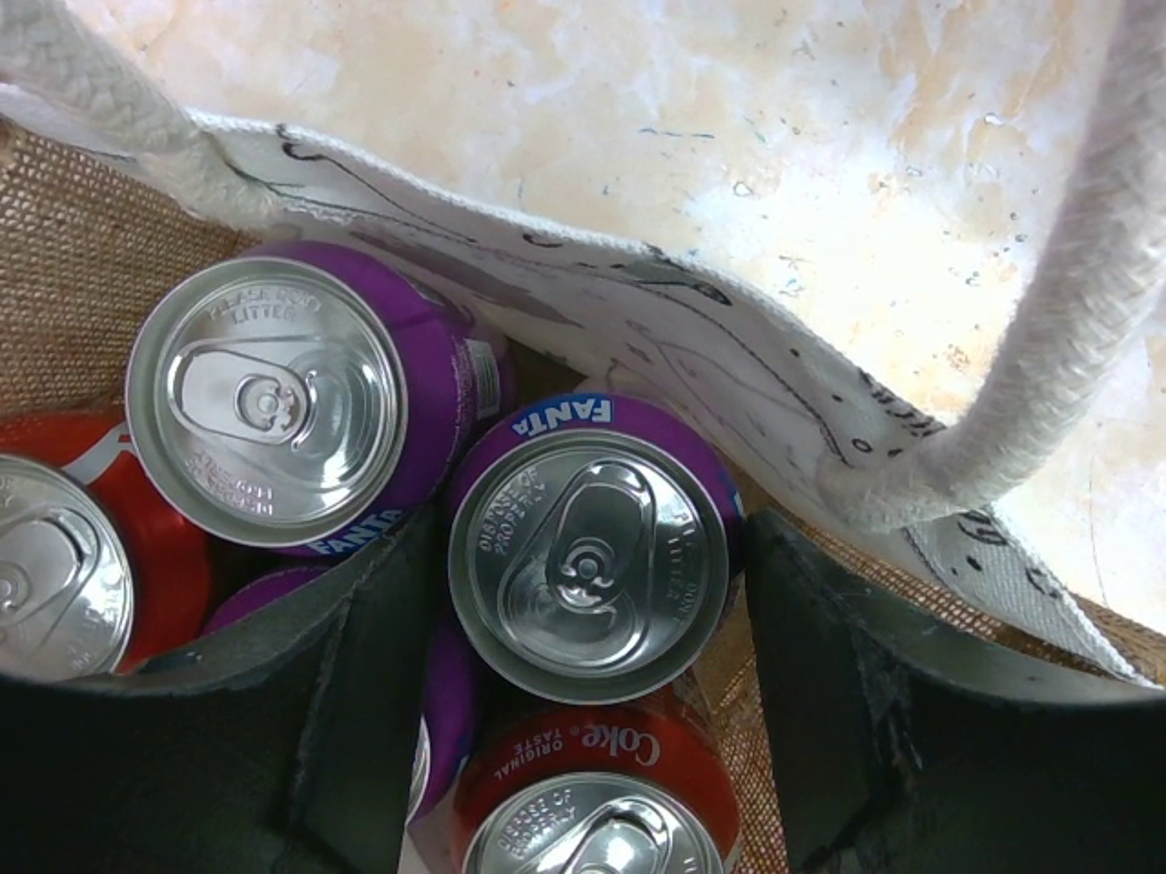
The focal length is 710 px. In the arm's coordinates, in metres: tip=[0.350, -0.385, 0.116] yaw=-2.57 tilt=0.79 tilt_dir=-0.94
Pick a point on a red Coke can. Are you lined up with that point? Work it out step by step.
Red Coke can: at (600, 820)
Going straight down, the gripper lands at: (596, 529)
Error right in the image: about 0.002 m
Error up in the image: about -0.055 m
Image right, in the arm's axes = (cos(yaw), sin(yaw)) = (cos(-2.57), sin(-2.57)) = (-0.841, -0.541)
Image up, in the arm's axes = (-sin(yaw), cos(yaw)) = (0.541, -0.841)
Move = error right * image right + error up * image up = 0.002 * (-0.841, -0.541) + (-0.055) * (0.541, -0.841) = (-0.031, 0.045) m
Goal = tip + move = (0.350, -0.385) + (-0.031, 0.045) = (0.319, -0.340) m
Length of the move = sqrt((-0.031)^2 + 0.045^2) = 0.055 m
Lined up (within 0.02 m)? 0.055 >= 0.02, so no
